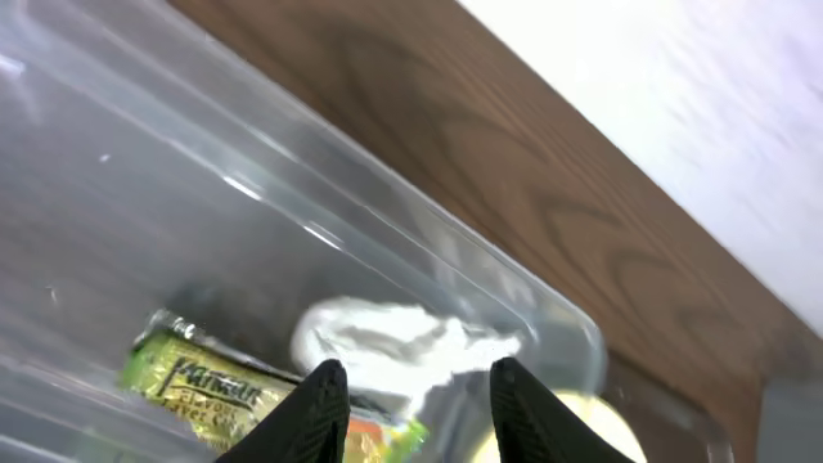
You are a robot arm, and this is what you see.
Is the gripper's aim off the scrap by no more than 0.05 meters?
no
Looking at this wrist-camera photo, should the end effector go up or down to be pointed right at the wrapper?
down
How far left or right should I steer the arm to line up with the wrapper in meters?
left 0.089
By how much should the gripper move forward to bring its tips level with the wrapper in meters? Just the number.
0.070
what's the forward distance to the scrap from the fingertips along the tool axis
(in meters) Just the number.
0.102
